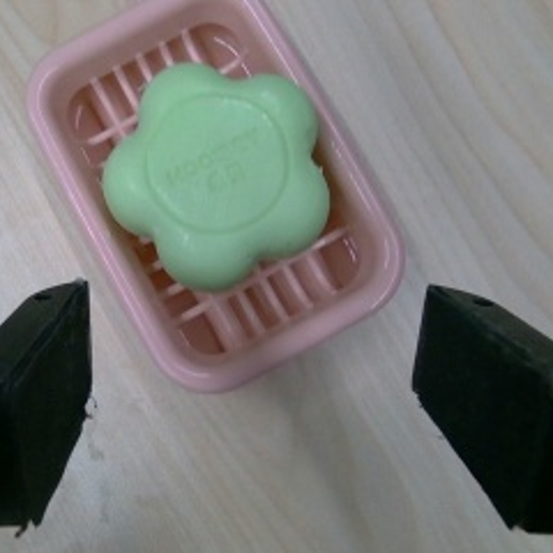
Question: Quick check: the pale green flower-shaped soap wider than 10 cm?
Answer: nope

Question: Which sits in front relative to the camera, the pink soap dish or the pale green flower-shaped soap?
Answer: pale green flower-shaped soap

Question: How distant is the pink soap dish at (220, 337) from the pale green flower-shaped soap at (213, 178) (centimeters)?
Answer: 5.4

